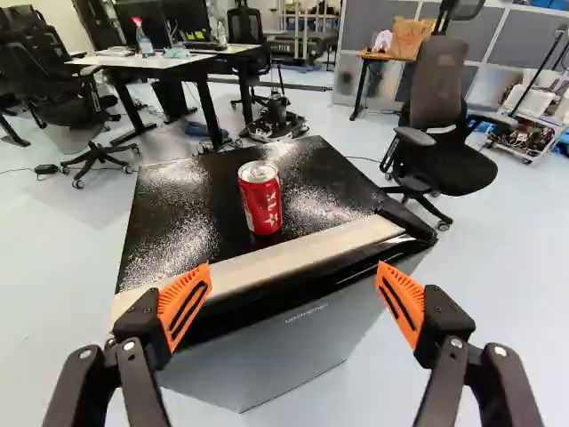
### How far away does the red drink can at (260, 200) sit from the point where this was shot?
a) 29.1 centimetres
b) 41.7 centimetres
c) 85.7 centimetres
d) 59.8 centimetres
a)

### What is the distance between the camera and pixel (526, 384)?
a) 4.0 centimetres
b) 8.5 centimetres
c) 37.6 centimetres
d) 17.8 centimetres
b)

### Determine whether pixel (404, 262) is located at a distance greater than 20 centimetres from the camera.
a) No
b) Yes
b)

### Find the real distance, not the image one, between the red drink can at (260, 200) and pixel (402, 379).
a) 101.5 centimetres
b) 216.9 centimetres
a)

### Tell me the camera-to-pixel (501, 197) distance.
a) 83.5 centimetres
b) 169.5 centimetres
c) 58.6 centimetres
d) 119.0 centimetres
b)

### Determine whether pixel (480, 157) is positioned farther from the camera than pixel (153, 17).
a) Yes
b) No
b)

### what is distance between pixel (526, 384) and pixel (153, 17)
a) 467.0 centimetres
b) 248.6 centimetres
b)

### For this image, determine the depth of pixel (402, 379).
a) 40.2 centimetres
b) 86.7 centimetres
b)

